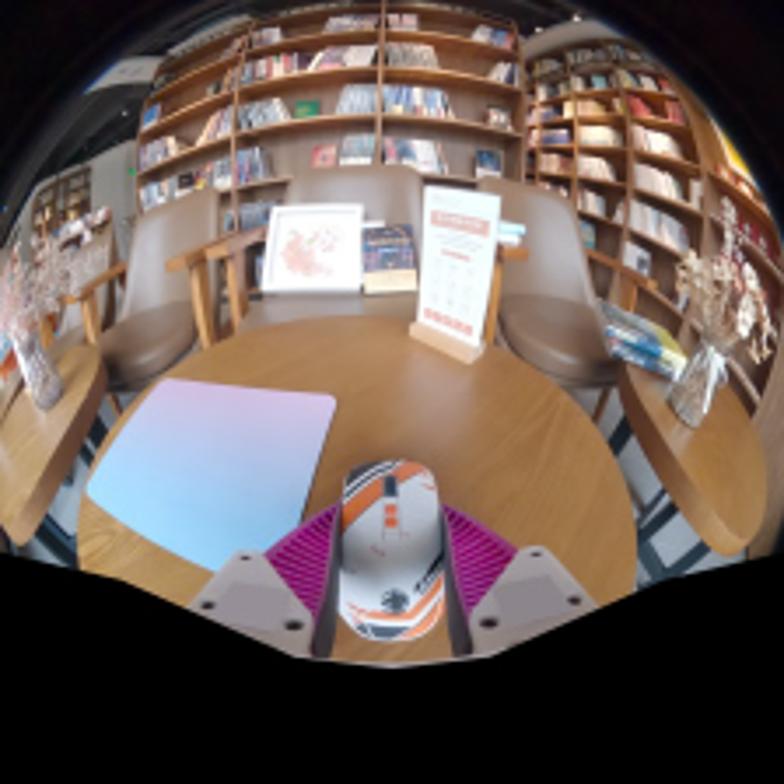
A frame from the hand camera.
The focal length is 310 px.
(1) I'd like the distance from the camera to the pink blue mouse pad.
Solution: The pink blue mouse pad lies at roughly 23.6 cm from the camera.
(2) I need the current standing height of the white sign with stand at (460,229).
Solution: The white sign with stand at (460,229) rises 20.1 cm from the table.
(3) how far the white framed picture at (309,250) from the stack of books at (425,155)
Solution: The 3D distance between the white framed picture at (309,250) and the stack of books at (425,155) comes to 114.4 cm.
